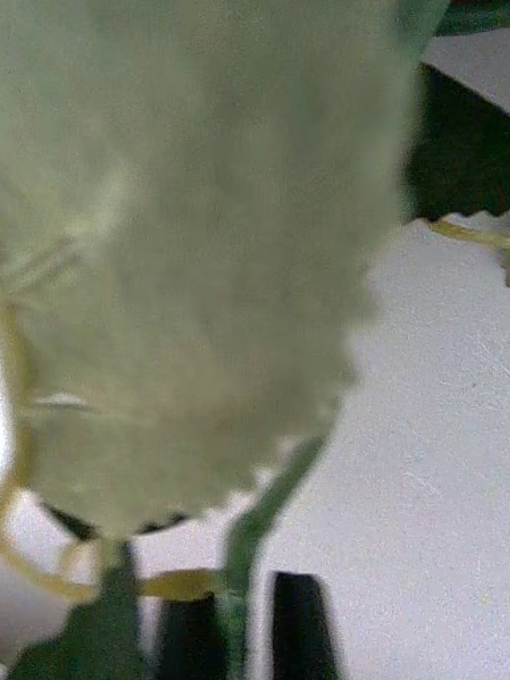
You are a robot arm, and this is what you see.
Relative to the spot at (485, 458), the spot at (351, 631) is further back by 0.026 m.
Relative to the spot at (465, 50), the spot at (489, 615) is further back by 0.041 m.
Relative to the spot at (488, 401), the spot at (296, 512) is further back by 0.021 m.
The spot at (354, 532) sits 0.126 m from the camera.
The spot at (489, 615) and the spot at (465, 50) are 0.124 m apart.
